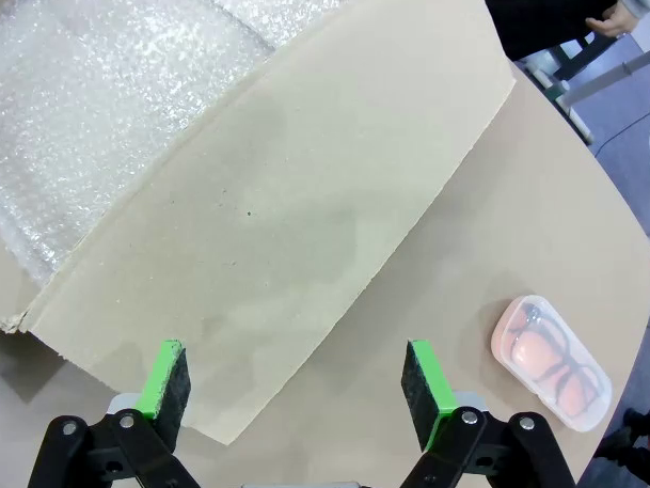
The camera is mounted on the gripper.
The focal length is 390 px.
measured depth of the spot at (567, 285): 31.0 centimeters
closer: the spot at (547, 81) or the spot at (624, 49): the spot at (547, 81)
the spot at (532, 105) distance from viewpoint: 32.5 centimeters
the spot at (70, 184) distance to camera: 21.1 centimeters
